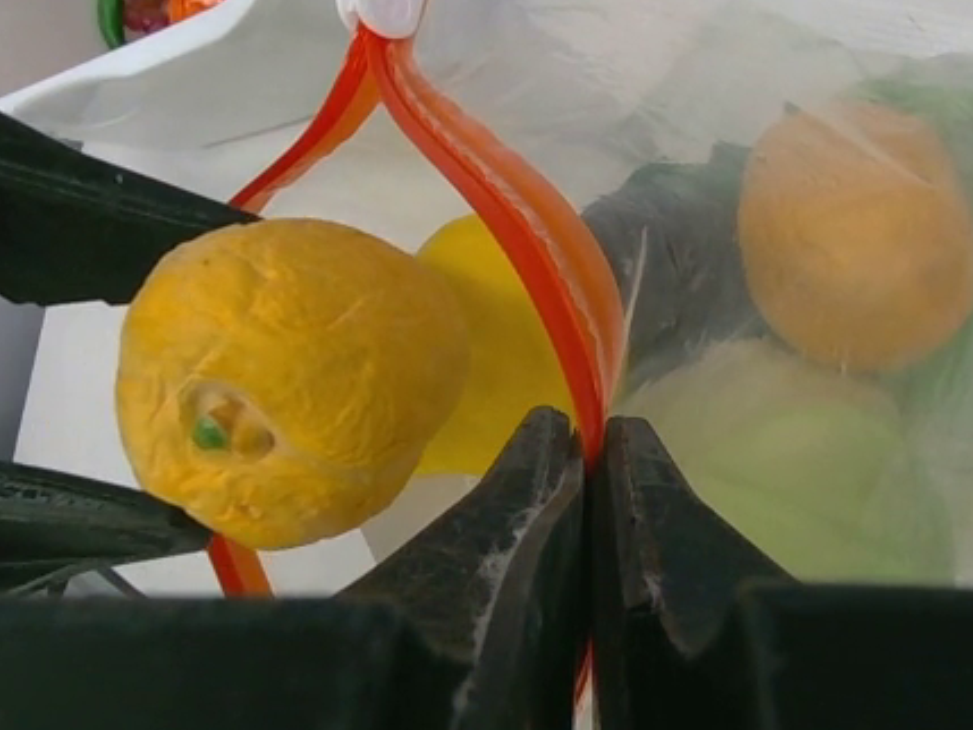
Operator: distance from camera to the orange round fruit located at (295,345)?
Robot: Around 154 millimetres.
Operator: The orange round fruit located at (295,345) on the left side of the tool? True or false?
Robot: True.
